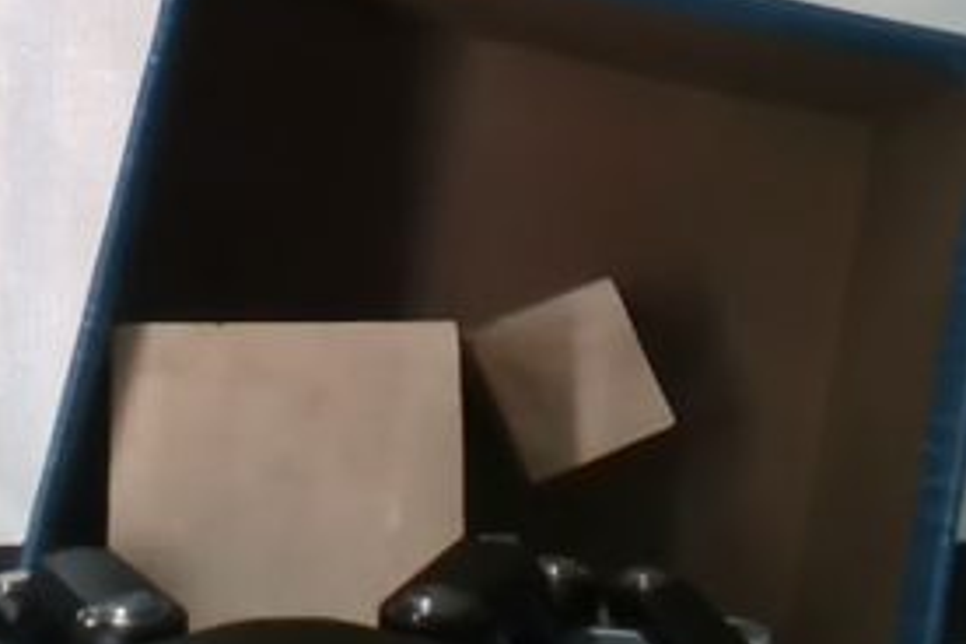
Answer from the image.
From the camera, how far is the larger tan wooden cube @ [274, 439]? (Unit: centimetres) That's 27 centimeters.
For my lab report, what is the width of the much smaller cube @ [575, 379]? (Unit: centimetres) Best guess: 3 centimeters.
